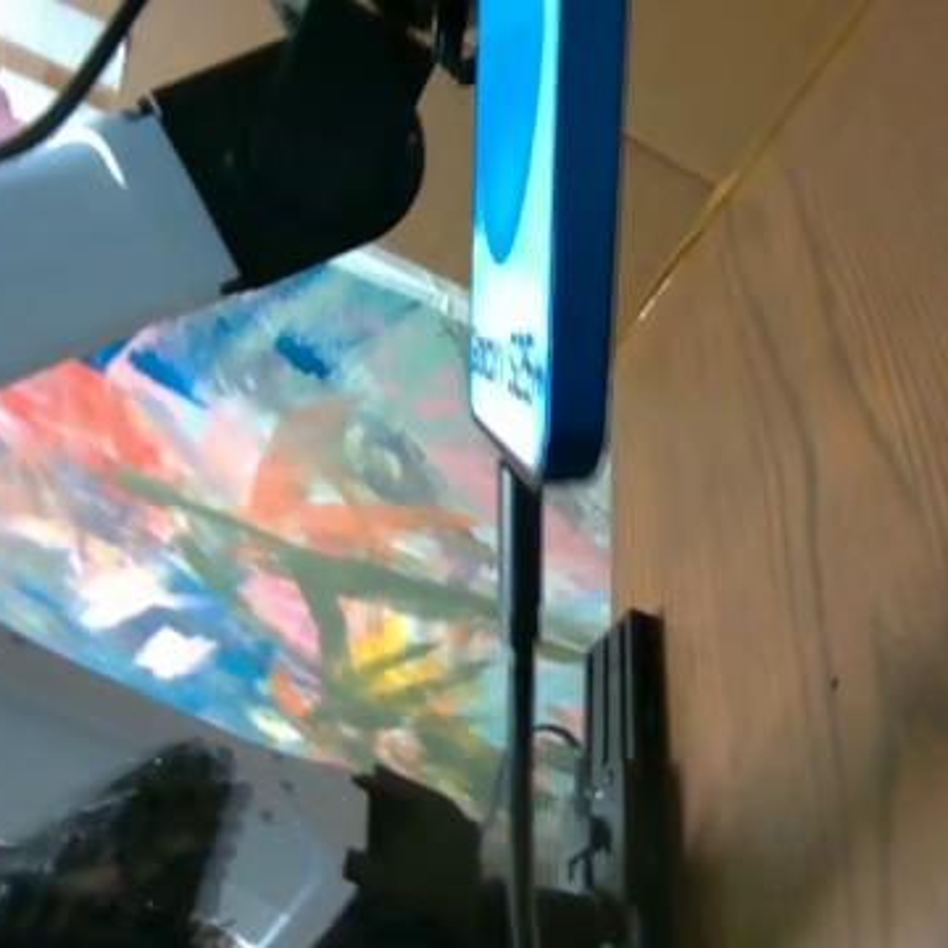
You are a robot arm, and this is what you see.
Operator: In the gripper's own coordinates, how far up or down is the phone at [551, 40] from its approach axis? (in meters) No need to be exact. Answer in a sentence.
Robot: In the gripper's own frame, the vertical correction needed to align with the phone at [551, 40] is 0.07 meters up.
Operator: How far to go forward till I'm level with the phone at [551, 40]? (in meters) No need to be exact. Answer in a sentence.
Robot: Projected onto the approach axis, the distance from the fingertips to the phone at [551, 40] comes to 0.02 meters.
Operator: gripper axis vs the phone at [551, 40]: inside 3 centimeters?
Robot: No.
